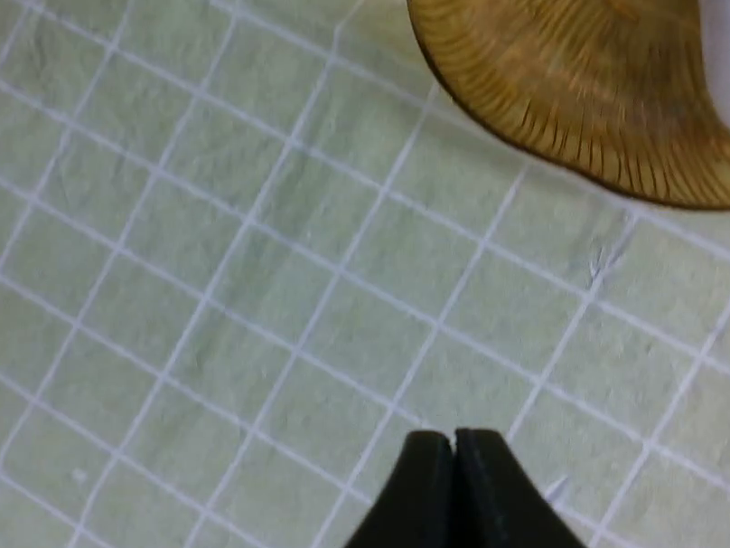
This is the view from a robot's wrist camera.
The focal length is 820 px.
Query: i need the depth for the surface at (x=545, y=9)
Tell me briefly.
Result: I'd estimate 32.8 cm.
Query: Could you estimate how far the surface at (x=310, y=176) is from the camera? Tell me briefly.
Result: 35.5 cm from the camera.
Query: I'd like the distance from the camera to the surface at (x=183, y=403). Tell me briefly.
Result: 36.5 cm.
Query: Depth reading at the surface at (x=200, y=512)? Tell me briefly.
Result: Roughly 36.1 cm from the viewpoint.
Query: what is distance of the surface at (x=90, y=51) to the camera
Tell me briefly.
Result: Maybe 38.5 cm.
